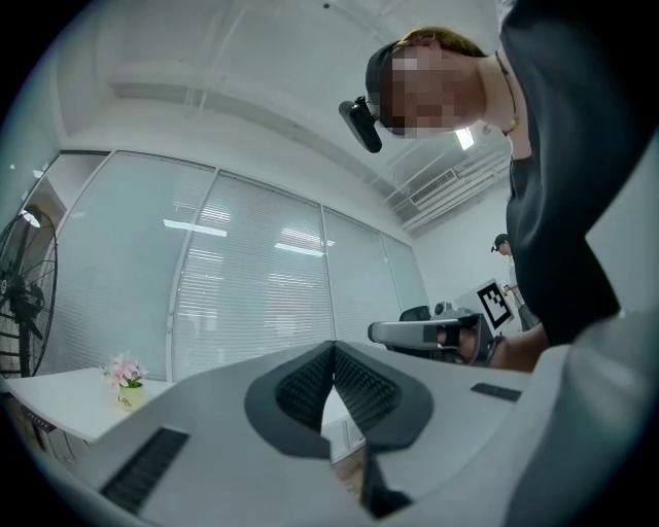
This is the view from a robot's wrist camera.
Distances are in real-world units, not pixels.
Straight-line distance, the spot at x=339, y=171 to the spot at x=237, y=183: 1.61 m.
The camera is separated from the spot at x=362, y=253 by 1.74 m.
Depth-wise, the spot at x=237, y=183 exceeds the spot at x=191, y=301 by 0.46 m.
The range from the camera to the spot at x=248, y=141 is 1.35 m.
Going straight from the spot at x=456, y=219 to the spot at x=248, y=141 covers 3.35 m.
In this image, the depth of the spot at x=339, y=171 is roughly 2.20 m.
